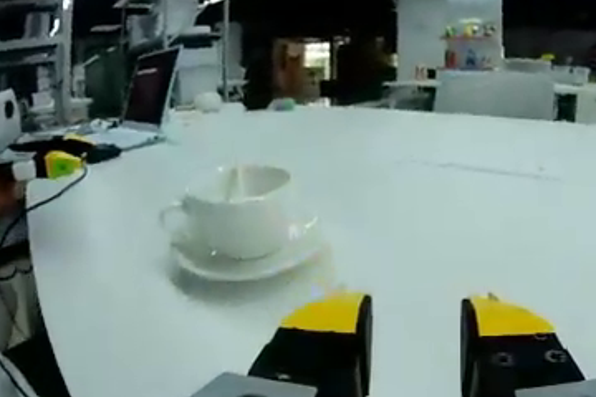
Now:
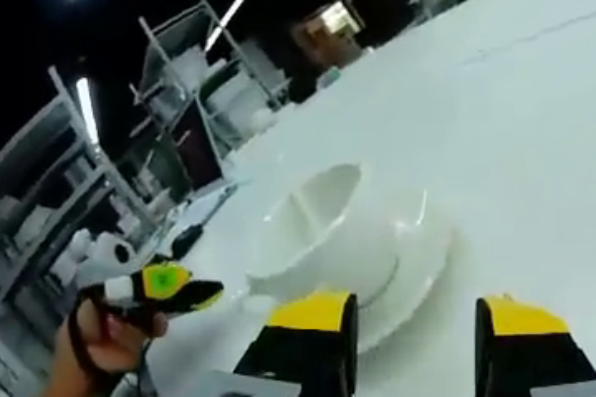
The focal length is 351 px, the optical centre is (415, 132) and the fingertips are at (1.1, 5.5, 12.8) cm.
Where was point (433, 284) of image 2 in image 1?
[296, 269]
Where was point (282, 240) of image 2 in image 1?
[215, 185]
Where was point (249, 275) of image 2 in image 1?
[186, 193]
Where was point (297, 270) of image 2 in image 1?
[217, 208]
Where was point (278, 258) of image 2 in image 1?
[208, 193]
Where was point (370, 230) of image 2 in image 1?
[274, 216]
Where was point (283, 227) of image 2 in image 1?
[221, 179]
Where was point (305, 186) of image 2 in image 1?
[246, 166]
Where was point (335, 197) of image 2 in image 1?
[262, 183]
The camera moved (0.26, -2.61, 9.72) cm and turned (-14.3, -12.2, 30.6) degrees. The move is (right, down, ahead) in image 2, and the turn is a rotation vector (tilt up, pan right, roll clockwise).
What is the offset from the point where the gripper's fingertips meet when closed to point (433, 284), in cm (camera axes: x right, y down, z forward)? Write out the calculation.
In image 1: (296, 269)
Lens distortion: too large to triangulate
Depth ≈ 19.3 cm
Right of the camera ≈ 1.1 cm
Down from the camera ≈ 9.0 cm
From the fingertips = (right, down, depth) - fingertips = (1.1, 9.0, 19.3) - (1.1, 5.5, 12.8) = (0.0, 3.5, 6.5) cm
Between the fingers? no
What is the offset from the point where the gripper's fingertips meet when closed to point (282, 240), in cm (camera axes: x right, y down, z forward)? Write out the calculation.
In image 1: (215, 185)
Lens distortion: too large to triangulate
Depth ≈ 21.7 cm
Right of the camera ≈ -9.0 cm
Down from the camera ≈ 7.3 cm
From the fingertips = (right, down, depth) - fingertips = (-9.0, 7.3, 21.7) - (1.1, 5.5, 12.8) = (-10.1, 1.8, 8.9) cm
Between the fingers? no
